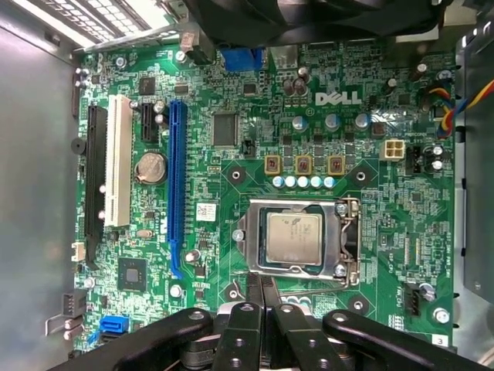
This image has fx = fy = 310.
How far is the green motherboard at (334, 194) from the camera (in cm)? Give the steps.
Actual size ≈ 20.1 cm
Edges: (129, 197), (453, 193)
Size in pixels = √((453 - 129)² + (197 - 193)²) = 324 px
Distance from the camera = focal length · actual size / size in pixels = 310 · 20.1 / 324 = 19.2 cm
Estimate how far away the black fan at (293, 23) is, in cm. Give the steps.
Actual size ≈ 9.4 cm
Edges: (198, 23), (438, 23)
Size in pixels = 438 - 198 = 240 px
Distance from the camera = focal length · actual size / size in pixels = 310 · 9.4 / 240 = 12.1 cm
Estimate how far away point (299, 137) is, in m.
0.187
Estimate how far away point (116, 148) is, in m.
0.201
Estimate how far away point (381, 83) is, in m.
0.178
